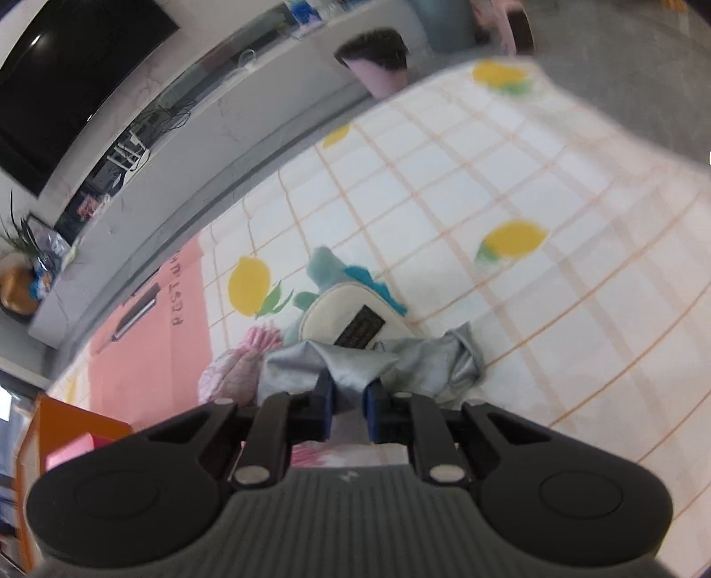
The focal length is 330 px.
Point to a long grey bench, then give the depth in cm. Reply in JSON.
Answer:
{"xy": [213, 134], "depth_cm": 127.9}

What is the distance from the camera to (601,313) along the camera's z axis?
15.0 cm

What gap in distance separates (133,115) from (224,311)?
5.409 feet

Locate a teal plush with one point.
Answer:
(329, 267)

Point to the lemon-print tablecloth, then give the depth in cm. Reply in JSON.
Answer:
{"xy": [511, 187], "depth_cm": 21.3}

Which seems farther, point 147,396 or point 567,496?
point 147,396

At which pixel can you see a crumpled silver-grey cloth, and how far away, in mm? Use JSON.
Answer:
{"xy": [382, 365], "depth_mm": 125}

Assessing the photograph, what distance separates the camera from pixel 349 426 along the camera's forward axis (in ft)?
0.420

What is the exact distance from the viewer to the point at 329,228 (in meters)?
0.278

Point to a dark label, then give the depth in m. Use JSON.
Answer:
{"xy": [361, 328], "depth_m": 0.180}

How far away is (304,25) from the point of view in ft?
3.839

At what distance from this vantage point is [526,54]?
2.897ft

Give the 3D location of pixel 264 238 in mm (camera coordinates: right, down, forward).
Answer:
(-83, -58, 309)

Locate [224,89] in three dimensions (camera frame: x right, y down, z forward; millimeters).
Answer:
(-561, -934, 1193)

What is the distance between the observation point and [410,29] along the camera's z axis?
113.0 cm

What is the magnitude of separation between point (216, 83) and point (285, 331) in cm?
164.0

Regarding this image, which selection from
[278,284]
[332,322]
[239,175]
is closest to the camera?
[332,322]

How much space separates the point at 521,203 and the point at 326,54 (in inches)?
54.80

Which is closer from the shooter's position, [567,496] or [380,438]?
[567,496]

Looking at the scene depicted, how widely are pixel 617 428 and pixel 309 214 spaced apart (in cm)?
28.7

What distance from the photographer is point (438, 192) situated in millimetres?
242

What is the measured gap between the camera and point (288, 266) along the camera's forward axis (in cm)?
28.0
